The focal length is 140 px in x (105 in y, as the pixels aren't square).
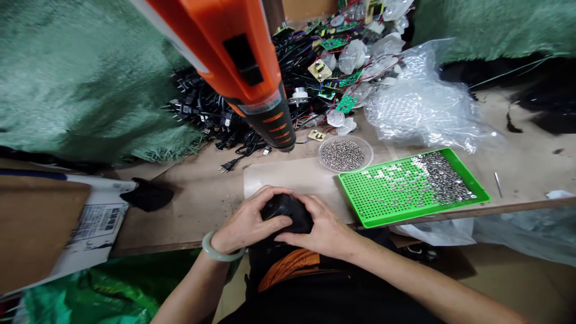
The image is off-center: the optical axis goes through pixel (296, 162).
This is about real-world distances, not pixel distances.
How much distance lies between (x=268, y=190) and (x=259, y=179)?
125mm

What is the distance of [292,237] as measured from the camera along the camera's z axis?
0.758 ft

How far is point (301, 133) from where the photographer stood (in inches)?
15.07

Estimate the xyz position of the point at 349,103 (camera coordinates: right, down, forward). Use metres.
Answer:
(0.110, -0.163, 0.295)

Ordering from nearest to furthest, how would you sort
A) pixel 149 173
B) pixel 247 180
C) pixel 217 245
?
pixel 217 245
pixel 247 180
pixel 149 173

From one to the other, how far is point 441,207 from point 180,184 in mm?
631

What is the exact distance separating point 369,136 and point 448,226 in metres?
0.61

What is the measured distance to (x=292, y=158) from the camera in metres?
0.37

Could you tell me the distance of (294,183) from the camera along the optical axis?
34.7 centimetres

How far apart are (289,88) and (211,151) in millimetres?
299

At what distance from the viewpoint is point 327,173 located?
346 mm

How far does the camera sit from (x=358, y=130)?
371 mm

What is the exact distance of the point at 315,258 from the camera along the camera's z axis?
0.32 metres

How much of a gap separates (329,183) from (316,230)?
14.1 centimetres

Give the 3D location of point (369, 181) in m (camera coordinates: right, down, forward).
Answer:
(0.167, 0.056, 0.324)

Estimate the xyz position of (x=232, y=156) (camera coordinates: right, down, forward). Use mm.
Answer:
(-174, -22, 392)

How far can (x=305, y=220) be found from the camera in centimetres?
24.7

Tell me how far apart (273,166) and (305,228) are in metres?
0.20

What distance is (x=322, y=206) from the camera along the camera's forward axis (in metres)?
0.25

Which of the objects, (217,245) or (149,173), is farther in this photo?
(149,173)

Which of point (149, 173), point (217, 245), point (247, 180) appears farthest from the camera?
point (149, 173)
